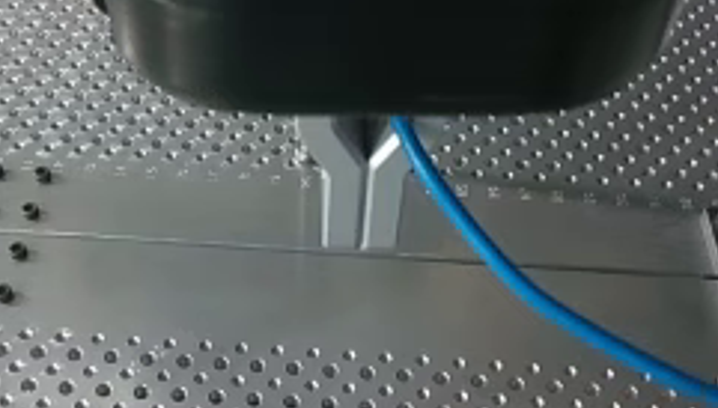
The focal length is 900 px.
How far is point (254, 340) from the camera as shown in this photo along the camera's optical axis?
1.643 feet

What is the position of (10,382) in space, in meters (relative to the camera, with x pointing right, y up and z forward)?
(-0.185, -0.095, 0.473)

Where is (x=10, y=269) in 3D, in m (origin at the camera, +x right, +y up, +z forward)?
(-0.203, -0.038, 0.517)

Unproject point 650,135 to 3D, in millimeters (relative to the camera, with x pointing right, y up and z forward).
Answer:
(195, 46, 625)

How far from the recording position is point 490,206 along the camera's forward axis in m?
0.574

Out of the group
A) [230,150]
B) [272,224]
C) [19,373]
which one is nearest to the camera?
[19,373]

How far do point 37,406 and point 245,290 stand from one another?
0.129 m

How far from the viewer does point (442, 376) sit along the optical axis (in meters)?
0.495

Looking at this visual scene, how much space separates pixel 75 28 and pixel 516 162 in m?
0.333

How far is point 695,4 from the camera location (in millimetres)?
717

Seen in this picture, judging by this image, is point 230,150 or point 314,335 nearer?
point 314,335

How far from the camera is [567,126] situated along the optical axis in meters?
0.625

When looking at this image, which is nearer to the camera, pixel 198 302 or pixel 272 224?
pixel 198 302

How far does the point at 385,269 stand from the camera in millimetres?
538

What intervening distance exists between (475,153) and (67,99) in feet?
0.915

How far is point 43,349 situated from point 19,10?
296 mm

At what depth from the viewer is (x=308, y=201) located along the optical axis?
567 mm

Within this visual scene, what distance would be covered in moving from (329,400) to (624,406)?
0.156m

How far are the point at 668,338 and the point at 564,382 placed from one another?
0.228 ft

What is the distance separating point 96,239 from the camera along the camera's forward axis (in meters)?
0.536

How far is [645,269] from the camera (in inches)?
21.76

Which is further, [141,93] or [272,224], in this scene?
[141,93]

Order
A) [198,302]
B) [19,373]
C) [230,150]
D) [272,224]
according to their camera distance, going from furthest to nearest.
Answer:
[230,150] → [272,224] → [198,302] → [19,373]
